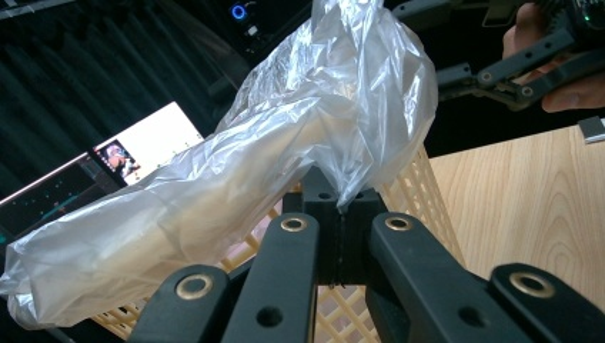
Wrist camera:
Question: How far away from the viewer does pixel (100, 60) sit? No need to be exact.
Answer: About 211 cm.

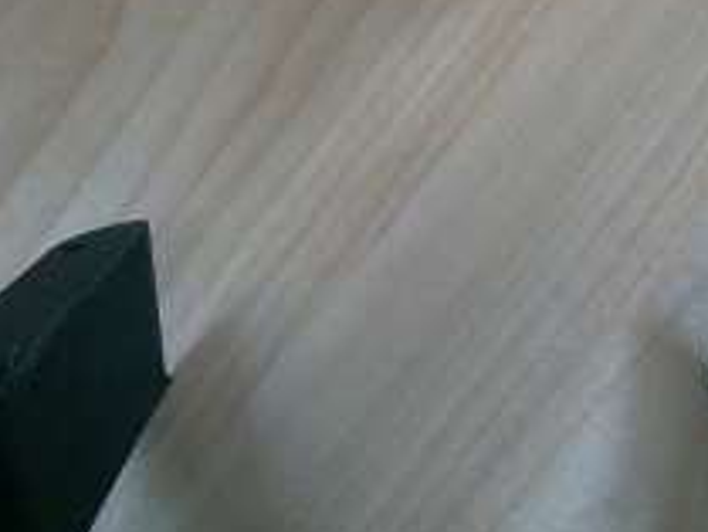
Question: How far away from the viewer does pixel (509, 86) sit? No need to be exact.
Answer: About 13 cm.

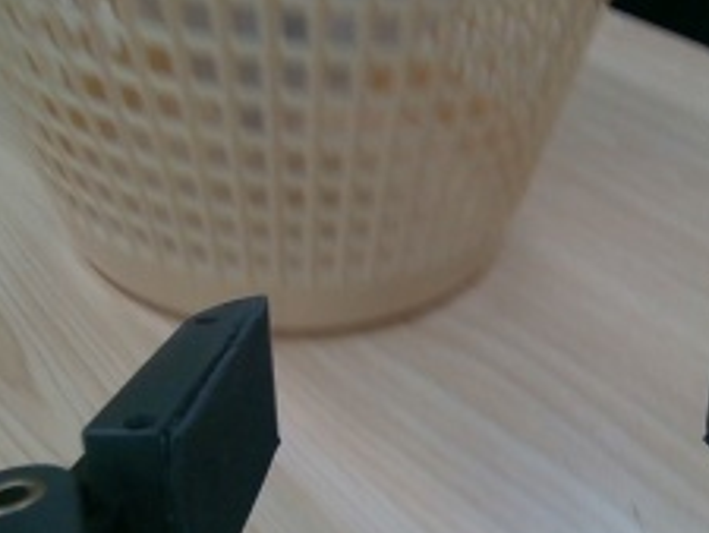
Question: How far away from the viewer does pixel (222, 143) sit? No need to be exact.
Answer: About 19 cm.

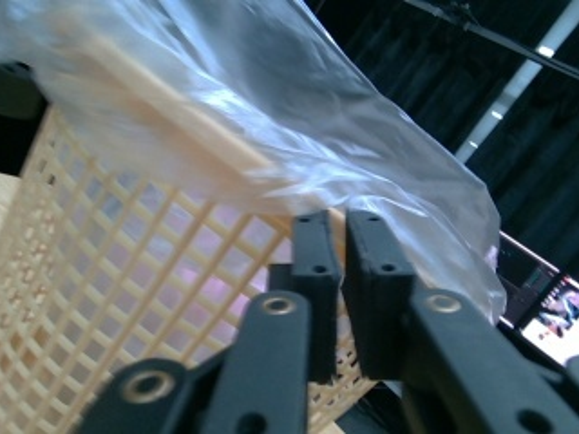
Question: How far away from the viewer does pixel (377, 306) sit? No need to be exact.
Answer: About 8 cm.

